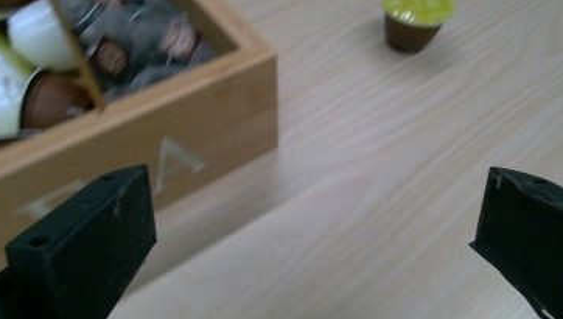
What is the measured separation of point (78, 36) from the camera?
7.67 inches

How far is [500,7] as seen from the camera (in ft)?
1.01

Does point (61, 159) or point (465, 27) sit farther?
point (465, 27)

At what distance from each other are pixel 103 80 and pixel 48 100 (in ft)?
0.10

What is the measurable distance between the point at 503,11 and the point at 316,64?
0.19 m

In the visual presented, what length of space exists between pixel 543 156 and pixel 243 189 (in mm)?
194

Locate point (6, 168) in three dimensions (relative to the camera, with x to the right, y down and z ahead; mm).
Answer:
(-102, 3, 125)

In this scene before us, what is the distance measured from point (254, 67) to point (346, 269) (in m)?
0.11

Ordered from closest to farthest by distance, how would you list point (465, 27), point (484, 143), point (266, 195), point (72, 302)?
point (72, 302)
point (266, 195)
point (484, 143)
point (465, 27)

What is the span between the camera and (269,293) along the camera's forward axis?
6.68 inches

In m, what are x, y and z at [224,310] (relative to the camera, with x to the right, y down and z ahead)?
(-0.028, 0.074, 0.165)

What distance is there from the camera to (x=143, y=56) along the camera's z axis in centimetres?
20.1

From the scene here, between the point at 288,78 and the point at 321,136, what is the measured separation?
0.06 metres

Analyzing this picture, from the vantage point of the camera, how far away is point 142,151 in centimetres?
15.5

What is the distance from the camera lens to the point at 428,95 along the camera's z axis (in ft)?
0.81

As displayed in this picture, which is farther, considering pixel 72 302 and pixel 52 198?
pixel 52 198

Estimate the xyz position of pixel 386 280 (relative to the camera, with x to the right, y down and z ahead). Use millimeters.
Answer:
(54, 63, 173)

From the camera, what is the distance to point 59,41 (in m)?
0.22

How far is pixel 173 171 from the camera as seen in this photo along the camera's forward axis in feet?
0.58

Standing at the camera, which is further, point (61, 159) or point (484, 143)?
point (484, 143)

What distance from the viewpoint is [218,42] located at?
0.18 m

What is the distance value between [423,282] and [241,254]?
3.76 inches

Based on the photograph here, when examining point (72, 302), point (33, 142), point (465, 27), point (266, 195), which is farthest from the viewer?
point (465, 27)
